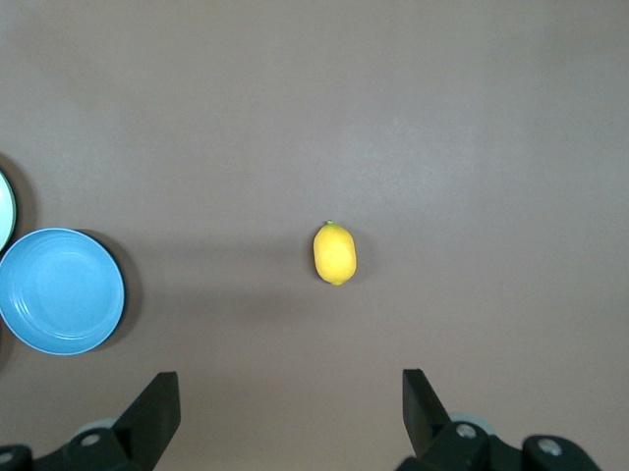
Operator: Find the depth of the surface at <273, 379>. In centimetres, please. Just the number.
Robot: 60.5
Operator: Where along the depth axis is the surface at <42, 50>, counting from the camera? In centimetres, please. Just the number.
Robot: 56.7
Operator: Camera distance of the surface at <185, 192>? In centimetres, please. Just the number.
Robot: 58.1
